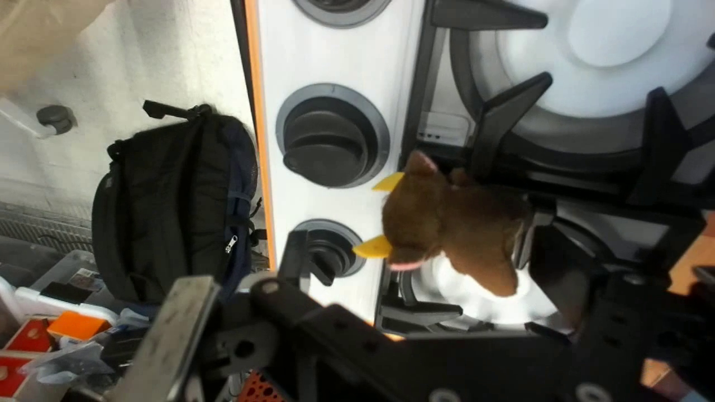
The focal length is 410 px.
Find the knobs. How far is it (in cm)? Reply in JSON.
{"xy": [330, 144], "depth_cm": 18.1}
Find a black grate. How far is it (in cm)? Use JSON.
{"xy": [506, 115], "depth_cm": 15.9}
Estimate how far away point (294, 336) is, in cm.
9.2
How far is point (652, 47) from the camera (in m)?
0.143
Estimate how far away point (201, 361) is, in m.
0.091
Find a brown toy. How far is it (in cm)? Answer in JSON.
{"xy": [474, 229], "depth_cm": 15.9}
